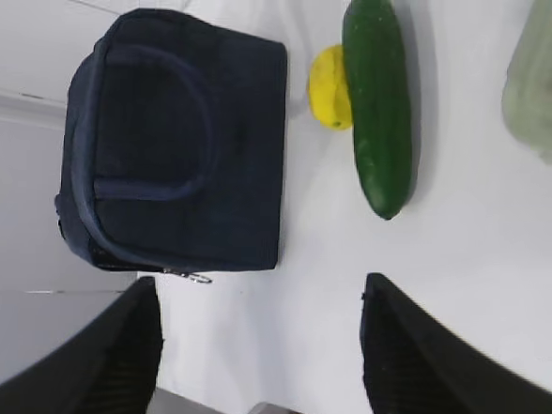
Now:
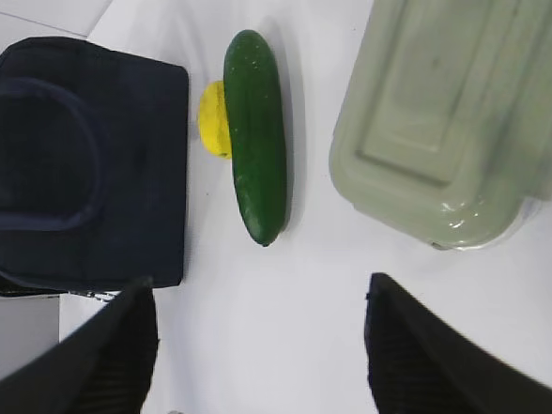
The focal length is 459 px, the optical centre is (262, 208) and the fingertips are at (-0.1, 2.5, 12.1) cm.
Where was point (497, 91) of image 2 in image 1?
out of view
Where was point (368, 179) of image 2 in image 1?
out of view
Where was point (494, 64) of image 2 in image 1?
out of view
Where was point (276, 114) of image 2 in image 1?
[402, 74]
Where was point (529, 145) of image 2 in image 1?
out of view
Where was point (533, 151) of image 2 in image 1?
out of view
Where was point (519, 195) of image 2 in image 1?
out of view
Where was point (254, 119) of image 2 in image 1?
[381, 79]
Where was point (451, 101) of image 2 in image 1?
out of view
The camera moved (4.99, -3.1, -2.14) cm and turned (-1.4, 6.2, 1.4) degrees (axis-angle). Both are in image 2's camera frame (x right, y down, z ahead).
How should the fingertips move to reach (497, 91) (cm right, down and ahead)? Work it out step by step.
In image 1: out of view, so can't triangulate
Depth by eye: about 17.4 cm
Right of the camera = (x - centre x) * depth / focal length = (497 - 262) * 17.4 / 459 = 8.9 cm
Down from the camera = (y - centre y) * depth / focal length = (91 - 208) * 17.4 / 459 = -4.4 cm
From the fingertips = (right, down, depth) - fingertips = (8.9, -4.4, 17.4) - (-0.1, 2.5, 12.1) = (9.0, -6.9, 5.3) cm
Between the fingers? no
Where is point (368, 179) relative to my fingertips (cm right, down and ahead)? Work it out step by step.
In image 1: out of view, so can't triangulate
Depth by eye: about 21.8 cm
Right of the camera = (x - centre x) * depth / focal length = (368 - 262) * 21.8 / 459 = 5.0 cm
Down from the camera = (y - centre y) * depth / focal length = (179 - 208) * 21.8 / 459 = -1.4 cm
From the fingertips = (right, down, depth) - fingertips = (5.0, -1.4, 21.8) - (-0.1, 2.5, 12.1) = (5.1, -3.9, 9.7) cm
Between the fingers? no
